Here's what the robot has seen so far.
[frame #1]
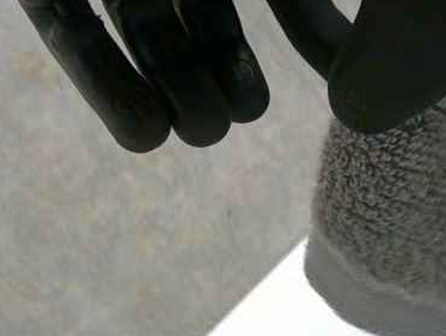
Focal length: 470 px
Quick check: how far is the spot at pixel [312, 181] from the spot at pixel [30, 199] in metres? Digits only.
0.369
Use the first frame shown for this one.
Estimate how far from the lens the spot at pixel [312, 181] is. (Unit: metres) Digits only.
0.655
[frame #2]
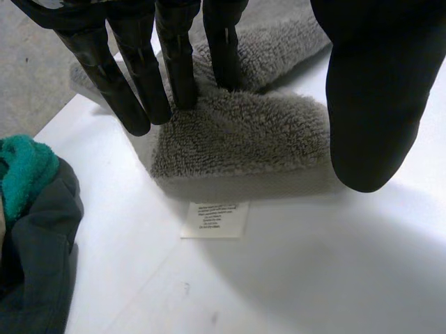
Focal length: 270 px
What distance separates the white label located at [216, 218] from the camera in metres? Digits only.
0.172
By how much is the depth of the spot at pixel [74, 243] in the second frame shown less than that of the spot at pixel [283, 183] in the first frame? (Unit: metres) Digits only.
0.421
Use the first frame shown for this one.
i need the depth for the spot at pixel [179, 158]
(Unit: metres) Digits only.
0.618
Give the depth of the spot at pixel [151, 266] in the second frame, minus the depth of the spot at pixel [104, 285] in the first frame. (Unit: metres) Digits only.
-0.454
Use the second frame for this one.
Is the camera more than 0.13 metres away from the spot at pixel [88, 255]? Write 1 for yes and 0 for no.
1
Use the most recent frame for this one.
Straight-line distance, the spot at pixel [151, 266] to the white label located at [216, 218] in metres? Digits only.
0.051
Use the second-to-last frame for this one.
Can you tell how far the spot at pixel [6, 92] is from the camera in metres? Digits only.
0.571
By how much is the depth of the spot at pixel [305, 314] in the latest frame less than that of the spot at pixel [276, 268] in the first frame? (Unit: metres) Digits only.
0.535
